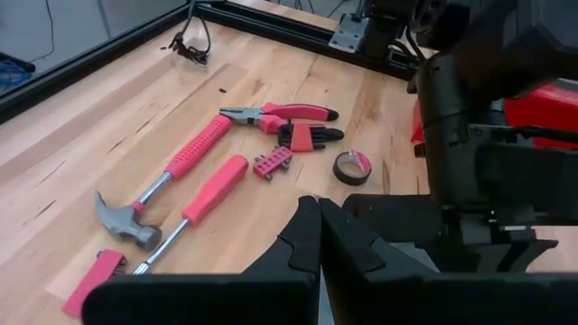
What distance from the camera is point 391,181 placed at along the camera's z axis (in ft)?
1.162

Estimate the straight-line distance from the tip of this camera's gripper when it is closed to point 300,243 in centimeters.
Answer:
3.9

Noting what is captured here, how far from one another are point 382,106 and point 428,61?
0.235 meters

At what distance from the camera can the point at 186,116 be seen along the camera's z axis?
14.86 inches

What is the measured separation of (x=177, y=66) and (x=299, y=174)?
0.271 m

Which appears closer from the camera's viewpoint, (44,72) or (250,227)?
(250,227)

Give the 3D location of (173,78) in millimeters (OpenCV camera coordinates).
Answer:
(-172, -126, 426)

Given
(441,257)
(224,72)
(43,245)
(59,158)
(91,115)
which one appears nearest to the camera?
(441,257)

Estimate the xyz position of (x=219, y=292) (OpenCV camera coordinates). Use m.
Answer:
(-0.008, 0.015, 0.034)

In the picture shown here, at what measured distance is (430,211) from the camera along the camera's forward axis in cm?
17.6

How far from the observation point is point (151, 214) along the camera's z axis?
275mm

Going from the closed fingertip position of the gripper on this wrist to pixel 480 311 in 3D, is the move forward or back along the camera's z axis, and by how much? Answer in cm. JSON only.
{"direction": "back", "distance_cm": 7.3}

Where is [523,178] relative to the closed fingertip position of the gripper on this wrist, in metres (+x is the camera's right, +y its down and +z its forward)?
(0.128, -0.011, 0.063)

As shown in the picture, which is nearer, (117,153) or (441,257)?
(441,257)

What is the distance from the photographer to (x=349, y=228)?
3.16 inches

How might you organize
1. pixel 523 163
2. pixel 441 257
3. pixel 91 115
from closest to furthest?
pixel 523 163 → pixel 441 257 → pixel 91 115

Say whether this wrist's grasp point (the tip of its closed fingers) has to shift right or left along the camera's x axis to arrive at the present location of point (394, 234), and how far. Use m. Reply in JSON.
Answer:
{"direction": "right", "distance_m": 0.049}

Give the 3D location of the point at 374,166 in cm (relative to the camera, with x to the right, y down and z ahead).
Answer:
(10.4, 0.2, 36.6)

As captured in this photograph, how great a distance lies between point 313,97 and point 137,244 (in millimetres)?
312

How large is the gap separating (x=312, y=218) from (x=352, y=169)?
0.275 m

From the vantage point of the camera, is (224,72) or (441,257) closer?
(441,257)

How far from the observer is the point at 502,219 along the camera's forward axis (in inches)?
7.29

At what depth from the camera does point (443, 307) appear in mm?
36

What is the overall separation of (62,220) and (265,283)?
303 mm

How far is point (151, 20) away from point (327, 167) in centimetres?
41.3

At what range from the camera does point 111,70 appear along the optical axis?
41.7 cm

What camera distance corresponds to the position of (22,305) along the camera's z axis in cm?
21.1
